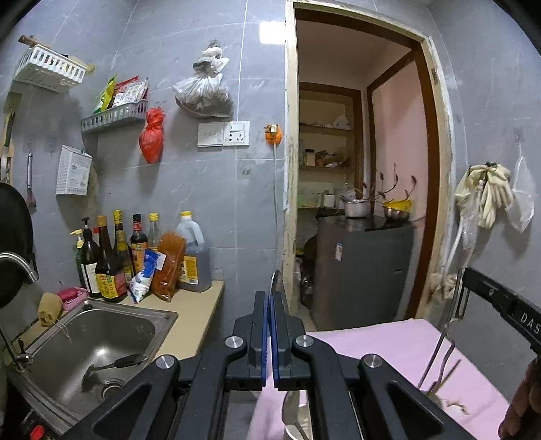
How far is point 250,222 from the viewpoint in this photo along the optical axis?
0.736 m

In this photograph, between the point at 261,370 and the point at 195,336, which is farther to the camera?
the point at 195,336

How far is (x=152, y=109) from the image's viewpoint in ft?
1.988

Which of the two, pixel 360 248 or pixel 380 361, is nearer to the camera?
pixel 380 361

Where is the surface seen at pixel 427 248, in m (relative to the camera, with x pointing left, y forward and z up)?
(-0.758, 0.864, -0.118)

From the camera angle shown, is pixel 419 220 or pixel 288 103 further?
pixel 419 220

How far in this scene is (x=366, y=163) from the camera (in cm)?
188.1

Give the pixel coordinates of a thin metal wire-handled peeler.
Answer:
(450, 348)

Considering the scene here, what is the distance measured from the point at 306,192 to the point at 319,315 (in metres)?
1.122

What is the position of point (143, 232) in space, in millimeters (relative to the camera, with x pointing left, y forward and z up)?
(460, 708, -35)

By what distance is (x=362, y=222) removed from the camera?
52.07 inches

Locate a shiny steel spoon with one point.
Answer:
[278,291]

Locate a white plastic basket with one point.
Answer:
[295, 434]

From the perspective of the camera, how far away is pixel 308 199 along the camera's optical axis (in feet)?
6.603

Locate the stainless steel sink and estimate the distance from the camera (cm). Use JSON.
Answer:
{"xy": [101, 343], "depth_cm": 44.9}

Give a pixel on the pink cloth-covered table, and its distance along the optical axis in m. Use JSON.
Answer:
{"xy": [386, 347], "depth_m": 0.395}

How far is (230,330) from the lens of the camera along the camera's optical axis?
0.787 m

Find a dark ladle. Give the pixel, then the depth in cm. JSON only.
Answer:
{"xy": [116, 363], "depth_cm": 31.8}

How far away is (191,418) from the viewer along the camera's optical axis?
3.7cm

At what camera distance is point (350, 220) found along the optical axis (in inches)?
54.29

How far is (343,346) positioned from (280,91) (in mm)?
775

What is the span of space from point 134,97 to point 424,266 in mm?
1392

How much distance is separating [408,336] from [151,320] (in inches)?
26.45
